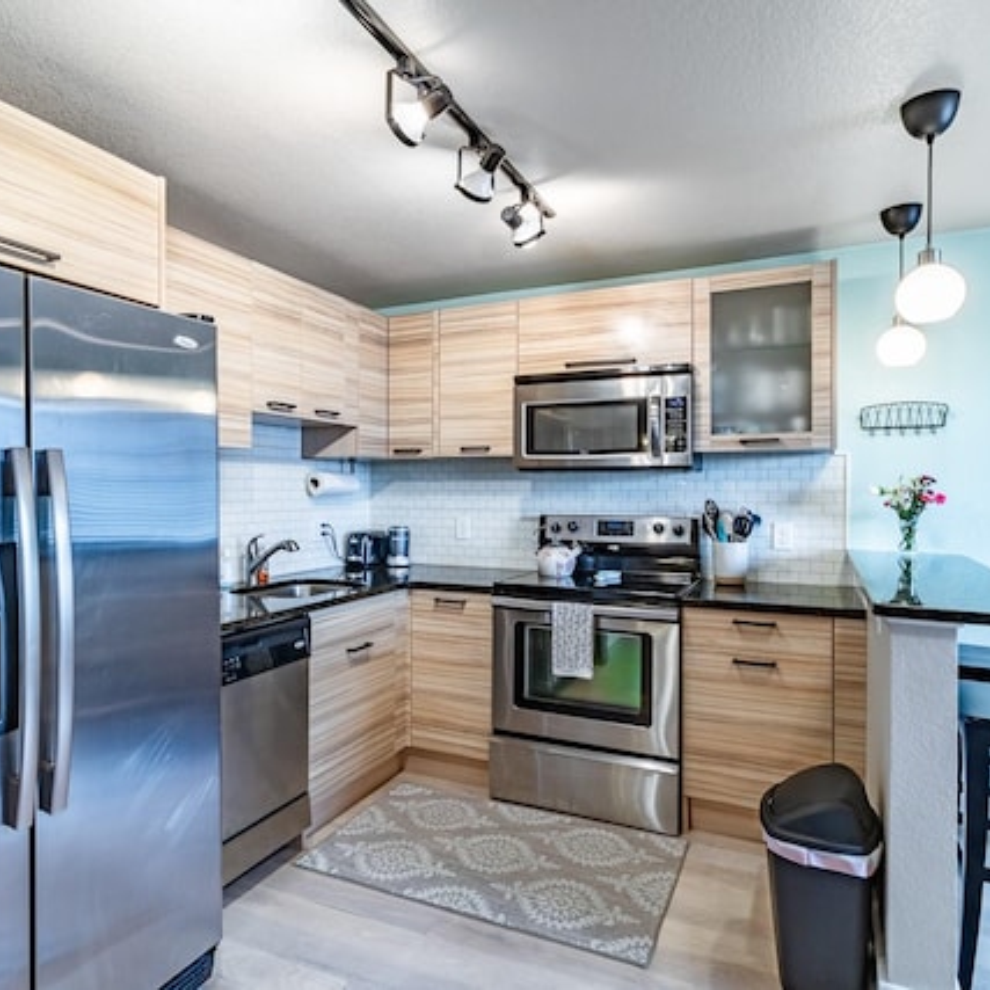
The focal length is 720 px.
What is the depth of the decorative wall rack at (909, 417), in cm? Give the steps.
Edge pixels: (858, 417), (948, 415)
True size ≈ 37.8 cm
Size in the image = √((948 − 858)² + (417 − 415)²) = 90 px
Distance from the camera = focal length × true size ÷ size in the image = 720 × 37.8 ÷ 90 = 302.4 cm
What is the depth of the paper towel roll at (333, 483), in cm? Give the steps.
Edge pixels: (305, 486), (359, 481)
True size ≈ 28.0 cm
Size in the image = √((359 − 305)² + (486 − 481)²) = 54 px
Distance from the camera = focal length × true size ÷ size in the image = 720 × 28.0 ÷ 54 = 373.3 cm
